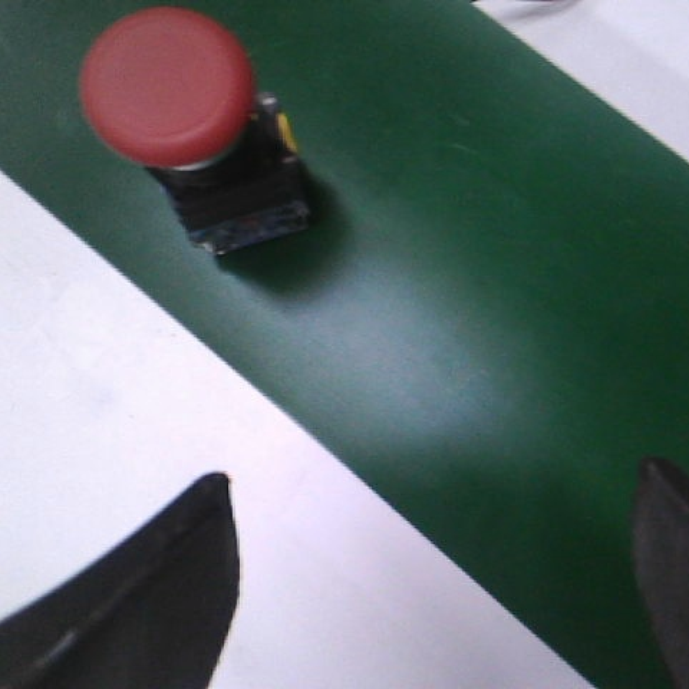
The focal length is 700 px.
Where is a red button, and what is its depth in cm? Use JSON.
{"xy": [168, 86], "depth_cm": 14.8}
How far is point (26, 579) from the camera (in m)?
0.27
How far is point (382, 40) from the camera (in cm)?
24.0
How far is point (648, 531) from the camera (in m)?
0.11
